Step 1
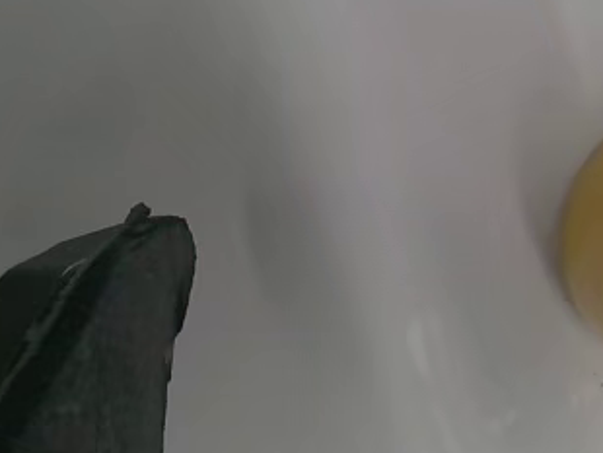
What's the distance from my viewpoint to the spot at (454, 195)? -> 0.116 m
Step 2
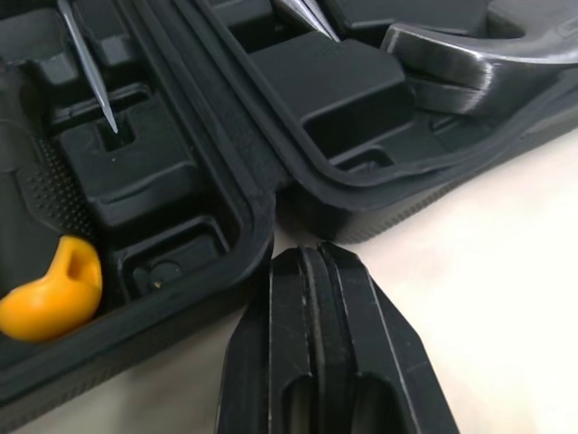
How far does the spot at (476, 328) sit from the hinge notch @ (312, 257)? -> 0.049 m
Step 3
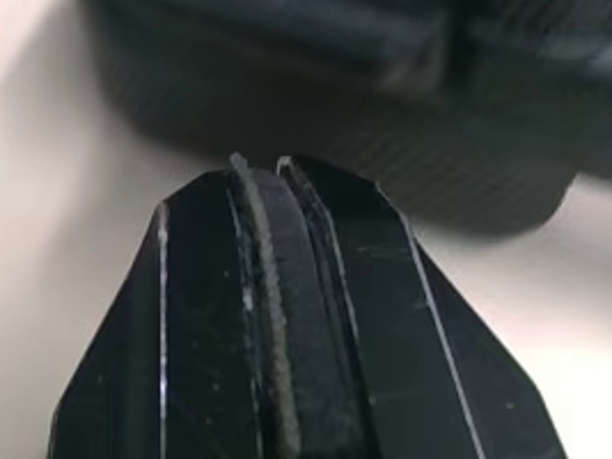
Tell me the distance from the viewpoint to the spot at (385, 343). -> 0.065 m
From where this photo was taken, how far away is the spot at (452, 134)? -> 0.101 m
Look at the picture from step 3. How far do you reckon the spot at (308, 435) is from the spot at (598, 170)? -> 0.052 m
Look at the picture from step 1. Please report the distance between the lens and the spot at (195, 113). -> 0.112 m
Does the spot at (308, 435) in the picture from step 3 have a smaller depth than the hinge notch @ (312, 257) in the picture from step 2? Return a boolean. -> true
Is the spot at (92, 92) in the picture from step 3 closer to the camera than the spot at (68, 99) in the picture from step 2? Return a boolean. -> false
